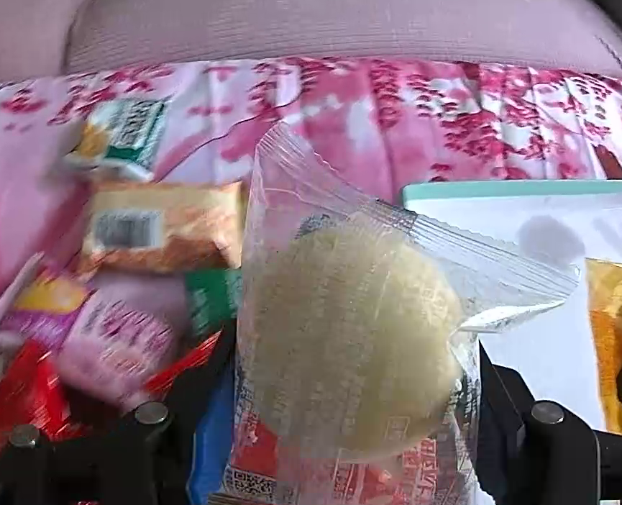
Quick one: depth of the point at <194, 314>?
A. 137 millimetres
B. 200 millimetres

B. 200 millimetres

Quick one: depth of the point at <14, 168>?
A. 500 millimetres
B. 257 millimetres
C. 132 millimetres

B. 257 millimetres

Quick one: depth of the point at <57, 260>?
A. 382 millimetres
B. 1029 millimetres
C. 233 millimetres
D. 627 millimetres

C. 233 millimetres

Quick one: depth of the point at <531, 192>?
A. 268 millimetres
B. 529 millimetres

A. 268 millimetres

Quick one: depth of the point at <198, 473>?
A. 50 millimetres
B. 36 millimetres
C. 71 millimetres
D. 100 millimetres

C. 71 millimetres

